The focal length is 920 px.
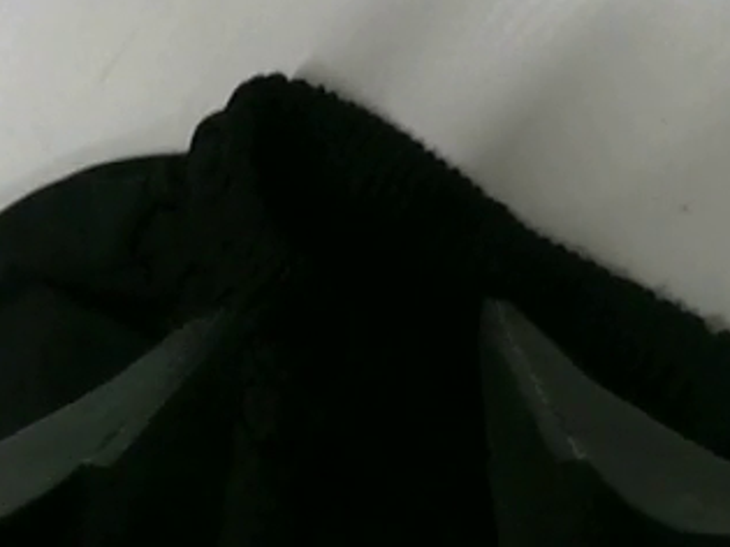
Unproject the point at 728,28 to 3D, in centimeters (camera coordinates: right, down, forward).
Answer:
(5.8, -3.9, 14.1)

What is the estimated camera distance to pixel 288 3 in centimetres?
17.3

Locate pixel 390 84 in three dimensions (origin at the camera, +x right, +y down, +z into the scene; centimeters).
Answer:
(0.5, -3.6, 17.1)

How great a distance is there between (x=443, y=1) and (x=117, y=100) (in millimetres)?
81

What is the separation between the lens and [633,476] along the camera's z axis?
80mm

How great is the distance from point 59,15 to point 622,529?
0.577 feet

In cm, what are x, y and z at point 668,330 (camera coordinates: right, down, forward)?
(5.3, 1.0, 16.1)

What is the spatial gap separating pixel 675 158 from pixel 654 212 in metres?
0.011

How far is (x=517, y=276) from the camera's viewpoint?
16.6 cm

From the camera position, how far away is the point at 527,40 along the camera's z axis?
6.15 inches

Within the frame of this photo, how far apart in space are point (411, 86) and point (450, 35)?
0.50 inches

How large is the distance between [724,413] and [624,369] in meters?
0.018

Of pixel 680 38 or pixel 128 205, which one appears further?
pixel 128 205

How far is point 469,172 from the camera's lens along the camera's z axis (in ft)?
0.562

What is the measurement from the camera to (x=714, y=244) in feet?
0.514

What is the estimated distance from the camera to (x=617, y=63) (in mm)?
151

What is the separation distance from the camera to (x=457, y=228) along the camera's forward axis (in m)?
0.168

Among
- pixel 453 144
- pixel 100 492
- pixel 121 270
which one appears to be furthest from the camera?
pixel 121 270

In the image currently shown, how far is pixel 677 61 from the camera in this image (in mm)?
147

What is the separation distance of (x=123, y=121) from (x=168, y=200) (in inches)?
1.11

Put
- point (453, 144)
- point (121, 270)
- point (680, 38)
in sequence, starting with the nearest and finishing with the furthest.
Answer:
point (680, 38) < point (453, 144) < point (121, 270)

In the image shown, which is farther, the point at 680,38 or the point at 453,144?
the point at 453,144

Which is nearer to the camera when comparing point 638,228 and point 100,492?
point 100,492
